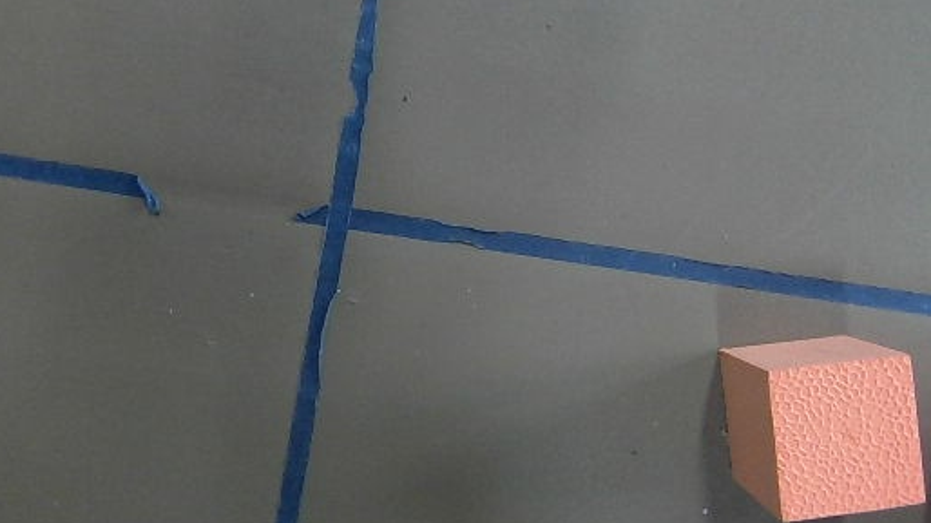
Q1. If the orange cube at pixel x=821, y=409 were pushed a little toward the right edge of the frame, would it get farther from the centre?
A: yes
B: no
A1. A

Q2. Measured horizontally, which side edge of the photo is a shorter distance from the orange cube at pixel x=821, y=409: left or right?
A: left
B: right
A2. B

